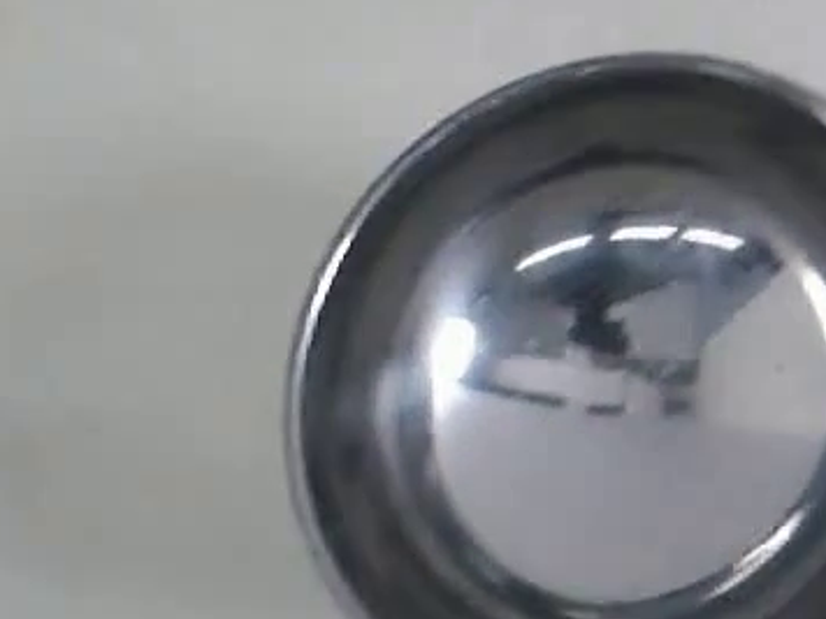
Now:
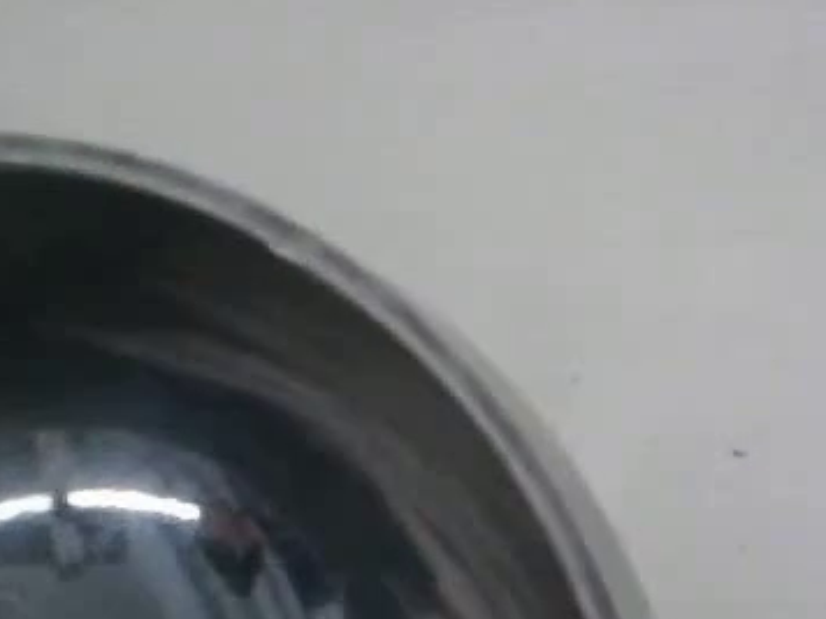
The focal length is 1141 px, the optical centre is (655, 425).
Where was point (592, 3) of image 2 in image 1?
out of view
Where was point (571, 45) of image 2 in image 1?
out of view
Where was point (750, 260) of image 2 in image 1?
out of view
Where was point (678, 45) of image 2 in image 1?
out of view
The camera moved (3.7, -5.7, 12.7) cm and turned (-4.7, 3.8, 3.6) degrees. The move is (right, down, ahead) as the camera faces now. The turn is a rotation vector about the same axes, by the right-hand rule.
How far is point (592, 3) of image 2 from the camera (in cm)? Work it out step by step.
Match in image 1: out of view, so can't triangulate
Depth ≈ 16.9 cm
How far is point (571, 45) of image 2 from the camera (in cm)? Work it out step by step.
Match in image 1: out of view, so can't triangulate
Depth ≈ 16.8 cm
